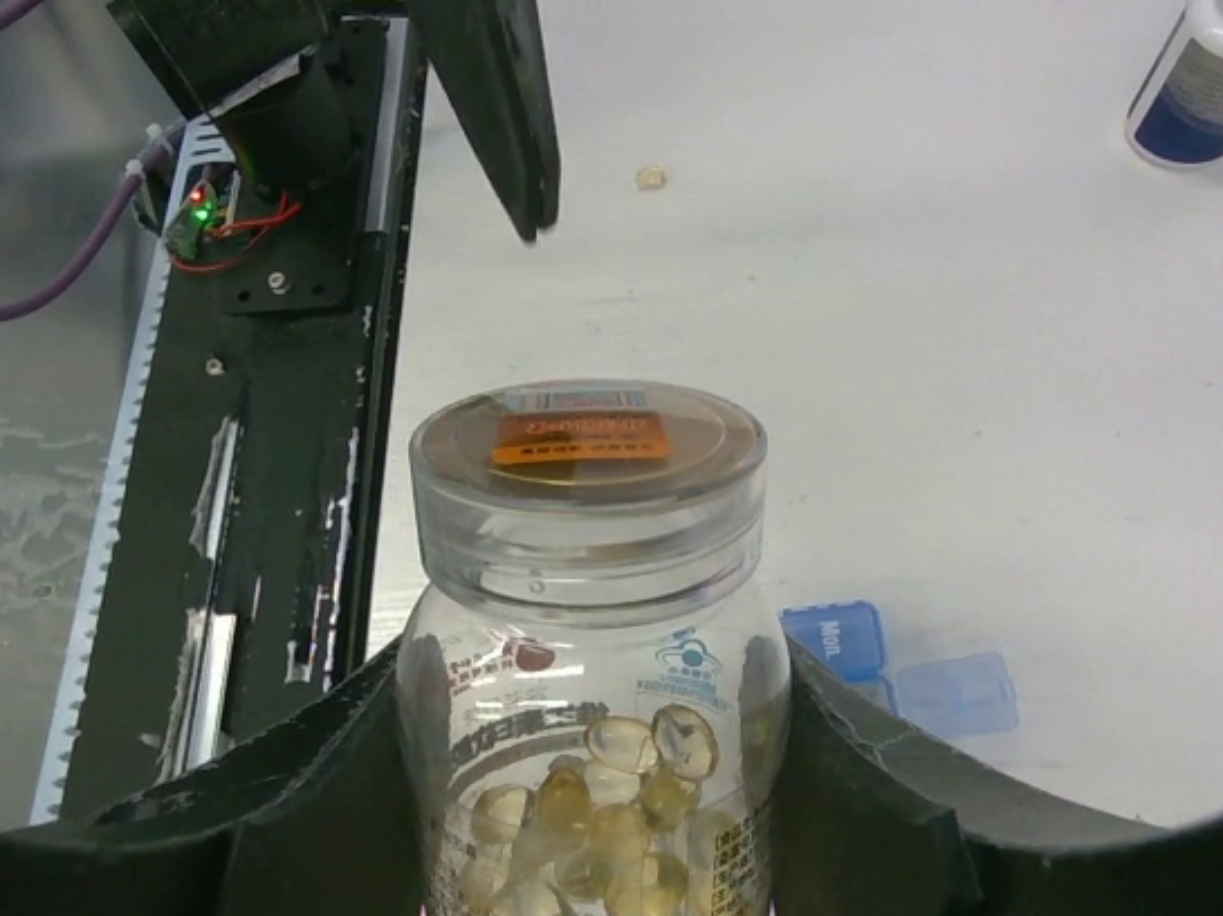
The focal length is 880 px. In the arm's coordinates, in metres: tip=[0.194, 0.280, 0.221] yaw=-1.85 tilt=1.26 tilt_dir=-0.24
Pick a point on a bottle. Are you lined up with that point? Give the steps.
Bottle: at (593, 667)
Spot straight below the gripper: (599, 640)
Offset right in the image ≈ 0.005 m
Offset up in the image ≈ -0.018 m
Image right, in the arm's axes = (cos(yaw), sin(yaw)) = (cos(-1.85), sin(-1.85)) = (-0.276, -0.961)
Image up, in the arm's axes = (-sin(yaw), cos(yaw)) = (0.961, -0.276)
Move = offset right × image right + offset up × image up = 0.005 × (-0.276, -0.961) + (-0.018) × (0.961, -0.276) = (-0.019, 0.000) m
Target = tip + move = (0.194, 0.280) + (-0.019, 0.000) = (0.175, 0.280) m
Length of the move = √((-0.019)² + 0.000²) = 0.019 m
Lined up (within 0.02 m)? 0.019 < 0.02, so yes
